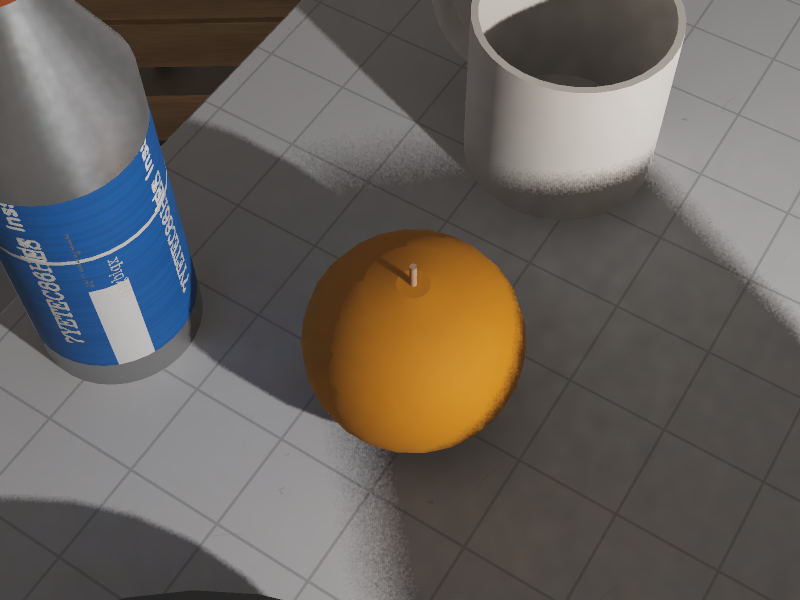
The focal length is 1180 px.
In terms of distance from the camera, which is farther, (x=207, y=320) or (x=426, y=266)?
(x=207, y=320)

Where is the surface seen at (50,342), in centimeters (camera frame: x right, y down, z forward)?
(-13.2, 1.6, 44.7)

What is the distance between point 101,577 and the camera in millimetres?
420

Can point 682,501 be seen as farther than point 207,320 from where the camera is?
No

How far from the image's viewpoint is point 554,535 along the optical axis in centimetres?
42.7

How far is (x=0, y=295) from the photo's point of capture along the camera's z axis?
150.3 centimetres

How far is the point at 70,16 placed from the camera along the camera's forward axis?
34.5 centimetres

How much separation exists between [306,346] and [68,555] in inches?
4.53

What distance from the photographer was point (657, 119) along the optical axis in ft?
1.560

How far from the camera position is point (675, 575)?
1.373ft

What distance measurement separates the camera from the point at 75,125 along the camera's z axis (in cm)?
35.0

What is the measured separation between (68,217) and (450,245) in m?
0.129

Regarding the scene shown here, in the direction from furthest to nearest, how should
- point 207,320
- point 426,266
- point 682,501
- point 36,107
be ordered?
point 207,320 → point 682,501 → point 426,266 → point 36,107

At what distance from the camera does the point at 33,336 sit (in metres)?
0.475

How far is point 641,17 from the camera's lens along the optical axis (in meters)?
0.493

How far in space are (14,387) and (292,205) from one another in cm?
13.7

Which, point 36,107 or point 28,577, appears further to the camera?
point 28,577

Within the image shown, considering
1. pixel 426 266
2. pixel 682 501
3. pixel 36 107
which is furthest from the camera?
pixel 682 501

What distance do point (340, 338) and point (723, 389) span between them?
0.523 feet

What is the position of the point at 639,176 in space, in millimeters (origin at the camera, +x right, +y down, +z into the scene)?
(102, -52, 502)

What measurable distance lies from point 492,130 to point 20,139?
0.200 meters

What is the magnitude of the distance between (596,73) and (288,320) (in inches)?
7.23

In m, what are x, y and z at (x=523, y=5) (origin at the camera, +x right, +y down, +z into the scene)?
(0.053, -0.125, 0.503)
